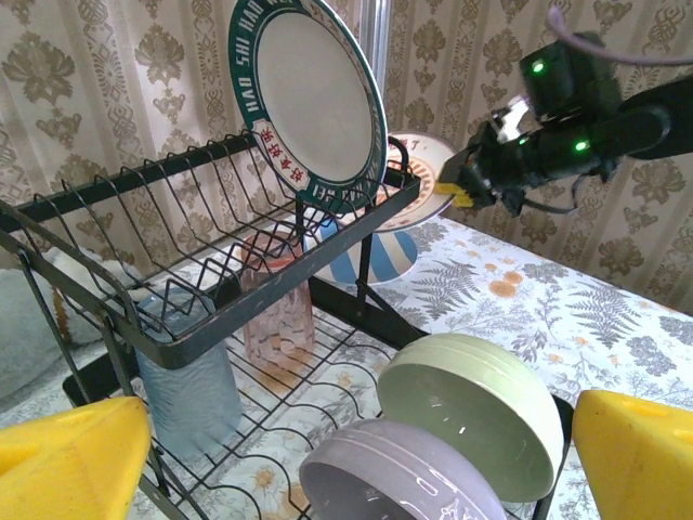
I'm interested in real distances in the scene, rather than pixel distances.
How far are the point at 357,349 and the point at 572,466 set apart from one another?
0.851ft

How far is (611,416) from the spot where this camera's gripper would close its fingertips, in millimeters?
50

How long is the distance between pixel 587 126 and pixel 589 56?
59mm

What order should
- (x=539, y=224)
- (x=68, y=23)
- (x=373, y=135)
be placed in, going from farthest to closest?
(x=539, y=224)
(x=68, y=23)
(x=373, y=135)

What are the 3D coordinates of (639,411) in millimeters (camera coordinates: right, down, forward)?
(54, 28, 79)

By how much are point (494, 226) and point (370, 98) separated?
0.596 meters

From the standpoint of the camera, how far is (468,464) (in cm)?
26.9

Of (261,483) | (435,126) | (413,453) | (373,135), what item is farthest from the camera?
(435,126)

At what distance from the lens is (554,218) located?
74.6 cm

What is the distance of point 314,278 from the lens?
54.3 cm

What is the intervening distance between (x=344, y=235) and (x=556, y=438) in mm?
209

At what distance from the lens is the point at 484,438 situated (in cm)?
36.4

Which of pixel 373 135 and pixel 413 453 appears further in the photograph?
pixel 373 135

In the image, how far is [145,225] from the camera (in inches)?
24.79

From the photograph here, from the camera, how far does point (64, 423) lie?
0.079m

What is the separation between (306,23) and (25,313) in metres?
0.408

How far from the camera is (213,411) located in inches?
14.96

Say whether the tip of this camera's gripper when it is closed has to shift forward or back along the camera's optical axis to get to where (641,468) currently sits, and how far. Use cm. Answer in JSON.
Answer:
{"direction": "back", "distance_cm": 2.2}

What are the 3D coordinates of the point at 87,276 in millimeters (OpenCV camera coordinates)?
(-303, 19, 482)

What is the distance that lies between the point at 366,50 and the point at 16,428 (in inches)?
34.17

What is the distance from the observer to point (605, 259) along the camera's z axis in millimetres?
717

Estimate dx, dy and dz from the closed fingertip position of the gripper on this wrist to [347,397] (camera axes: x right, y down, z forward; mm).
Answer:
(-5, 119, 382)

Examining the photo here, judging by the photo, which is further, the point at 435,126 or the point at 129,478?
the point at 435,126

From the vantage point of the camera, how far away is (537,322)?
591 mm

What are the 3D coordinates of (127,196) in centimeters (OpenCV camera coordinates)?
(-31.4, -9.0, 59.0)

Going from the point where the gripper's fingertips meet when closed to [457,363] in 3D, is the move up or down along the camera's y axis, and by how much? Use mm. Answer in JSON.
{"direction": "down", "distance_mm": 41}

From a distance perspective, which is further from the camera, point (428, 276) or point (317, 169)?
point (428, 276)
